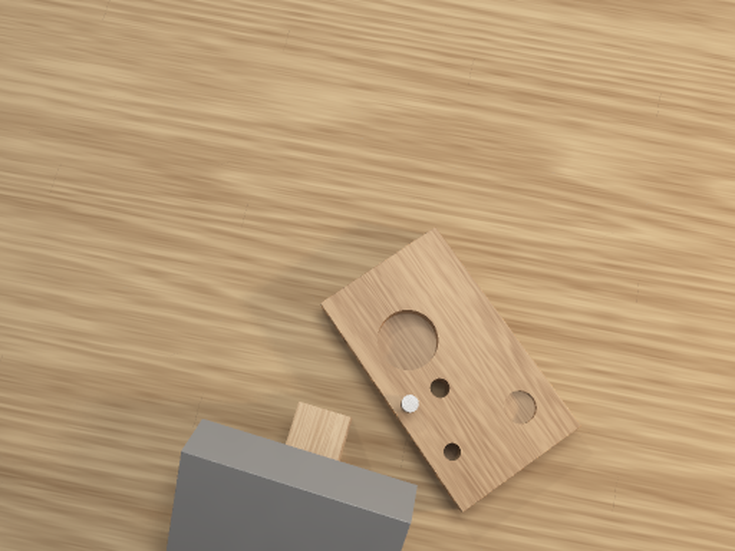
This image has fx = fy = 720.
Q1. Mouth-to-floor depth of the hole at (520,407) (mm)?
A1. 7

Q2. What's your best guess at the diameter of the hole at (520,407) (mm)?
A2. 28

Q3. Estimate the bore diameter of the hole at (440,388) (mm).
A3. 17

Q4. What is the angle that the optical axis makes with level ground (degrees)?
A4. 77

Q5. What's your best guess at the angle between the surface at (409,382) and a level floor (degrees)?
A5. 0

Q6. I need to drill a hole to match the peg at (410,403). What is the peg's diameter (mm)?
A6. 14

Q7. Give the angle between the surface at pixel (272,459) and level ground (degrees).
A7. 52

